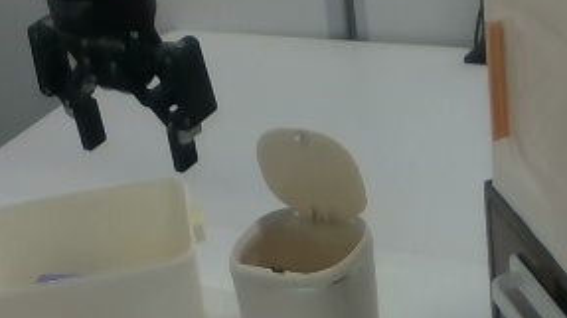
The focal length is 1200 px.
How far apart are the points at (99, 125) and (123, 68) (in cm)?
10.0
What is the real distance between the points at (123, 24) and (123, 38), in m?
0.020
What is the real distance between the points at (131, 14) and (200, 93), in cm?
7.5
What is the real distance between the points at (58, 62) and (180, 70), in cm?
13.0
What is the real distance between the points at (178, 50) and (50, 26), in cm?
12.2
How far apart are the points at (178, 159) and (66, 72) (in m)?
0.122
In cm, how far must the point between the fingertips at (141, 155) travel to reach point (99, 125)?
4.6
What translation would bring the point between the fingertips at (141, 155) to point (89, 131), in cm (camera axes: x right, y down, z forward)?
-4.1, -2.0, 0.8
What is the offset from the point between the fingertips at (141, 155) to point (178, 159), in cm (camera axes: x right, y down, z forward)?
3.3, 0.8, -3.8
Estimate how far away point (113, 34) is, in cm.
82.8
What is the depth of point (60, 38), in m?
0.890
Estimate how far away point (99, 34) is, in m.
0.826
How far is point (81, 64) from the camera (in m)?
0.872
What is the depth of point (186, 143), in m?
0.881
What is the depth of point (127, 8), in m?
0.823
